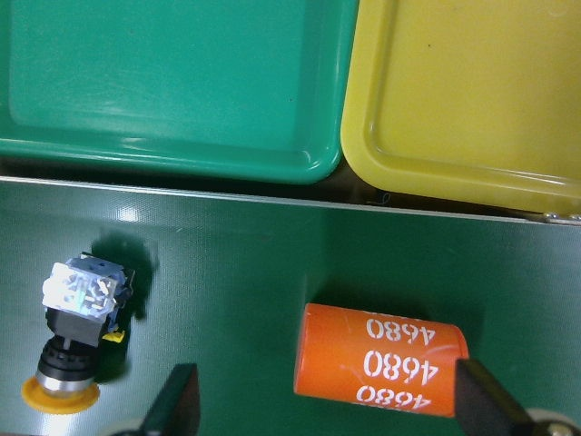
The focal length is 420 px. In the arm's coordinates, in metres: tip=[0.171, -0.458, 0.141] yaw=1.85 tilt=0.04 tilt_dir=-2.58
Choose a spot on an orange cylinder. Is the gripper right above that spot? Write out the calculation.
Orange cylinder: at (359, 358)
Where the gripper would land: (317, 328)
Gap right in the picture ≈ 0.020 m
Gap up in the picture ≈ -0.013 m
Picture right, in the arm's axes = (cos(yaw), sin(yaw)) = (cos(1.85), sin(1.85)) = (-0.276, 0.961)
Picture up, in the arm's axes = (-sin(yaw), cos(yaw)) = (-0.961, -0.276)
Move = gap right * picture right + gap up * picture up = 0.020 * (-0.276, 0.961) + (-0.013) * (-0.961, -0.276) = (0.007, 0.023) m
New position = tip + move = (0.171, -0.458) + (0.007, 0.023) = (0.178, -0.435) m
Distance to move = sqrt(0.007^2 + 0.023^2) = 0.024 m
Lined up (within 0.02 m)? 0.024 >= 0.02, so no
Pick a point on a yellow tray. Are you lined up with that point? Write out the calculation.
Yellow tray: at (463, 109)
Where the gripper would land: (317, 328)
Gap right in the picture ≈ 0.105 m
Gap up in the picture ≈ 0.120 m
Picture right, in the arm's axes = (cos(yaw), sin(yaw)) = (cos(1.85), sin(1.85)) = (-0.276, 0.961)
Picture up, in the arm's axes = (-sin(yaw), cos(yaw)) = (-0.961, -0.276)
Move = gap right * picture right + gap up * picture up = 0.105 * (-0.276, 0.961) + 0.120 * (-0.961, -0.276) = (-0.144, 0.068) m
New position = tip + move = (0.171, -0.458) + (-0.144, 0.068) = (0.027, -0.390) m
Distance to move = sqrt((-0.144)^2 + 0.068^2) = 0.159 m
Lined up (within 0.02 m)? 0.159 >= 0.02, so no
